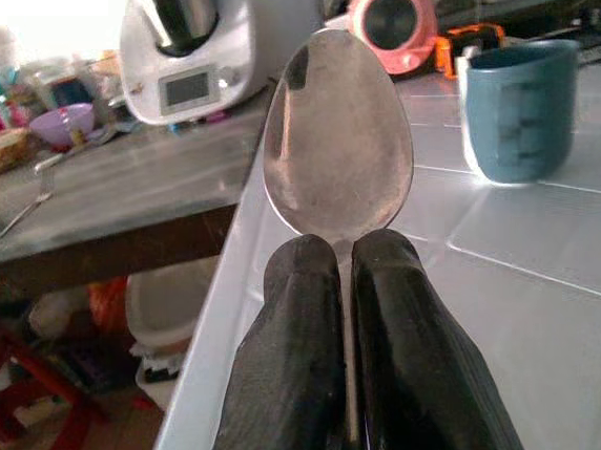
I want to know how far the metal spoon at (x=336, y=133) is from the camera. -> 12.9 cm.
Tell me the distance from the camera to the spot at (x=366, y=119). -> 12.8 cm.
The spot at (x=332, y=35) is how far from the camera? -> 13.3 cm.
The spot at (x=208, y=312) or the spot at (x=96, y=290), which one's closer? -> The spot at (x=208, y=312).
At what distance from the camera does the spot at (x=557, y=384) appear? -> 17.4 cm.
